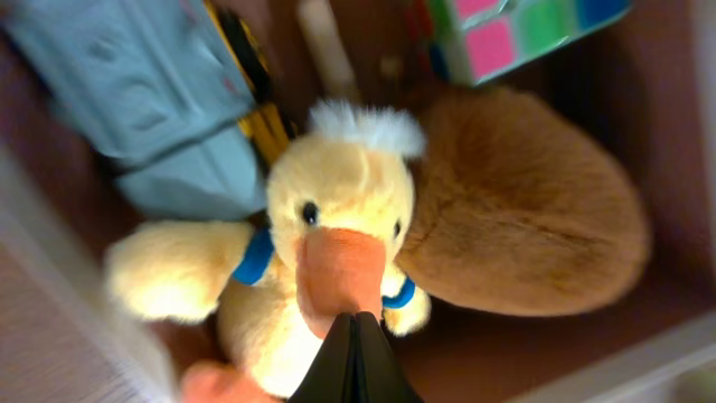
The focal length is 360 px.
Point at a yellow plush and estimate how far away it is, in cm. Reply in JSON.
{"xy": [341, 199], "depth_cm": 10.4}
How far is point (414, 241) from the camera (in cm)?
12.0
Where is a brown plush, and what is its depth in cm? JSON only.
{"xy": [528, 242], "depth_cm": 10.8}
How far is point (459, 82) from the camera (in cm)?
13.3
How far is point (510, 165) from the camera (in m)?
0.108
